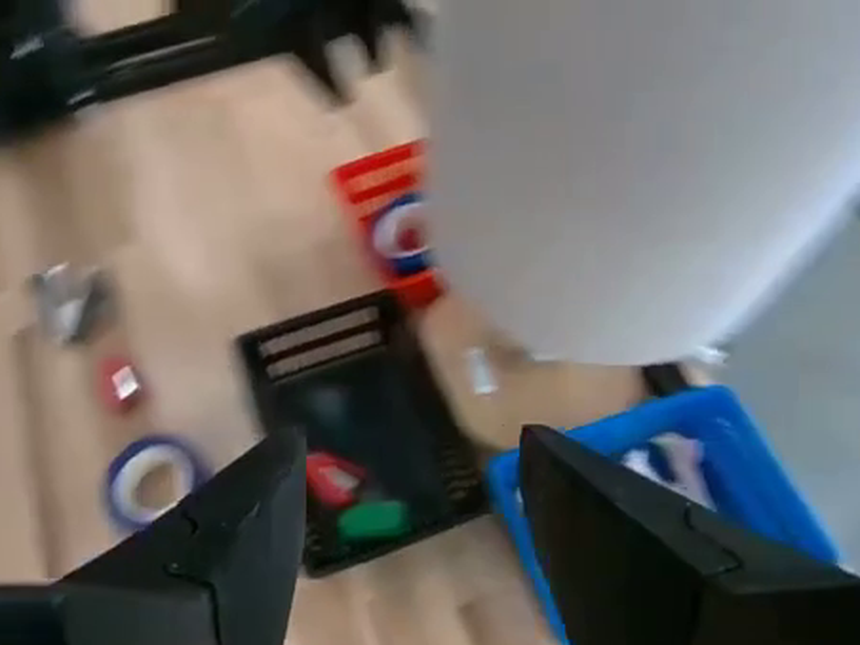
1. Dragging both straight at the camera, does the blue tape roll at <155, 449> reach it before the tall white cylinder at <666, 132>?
no
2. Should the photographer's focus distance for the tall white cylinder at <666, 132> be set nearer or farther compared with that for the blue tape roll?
nearer
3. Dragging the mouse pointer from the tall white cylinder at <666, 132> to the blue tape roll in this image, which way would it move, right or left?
left
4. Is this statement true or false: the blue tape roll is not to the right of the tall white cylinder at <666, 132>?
true
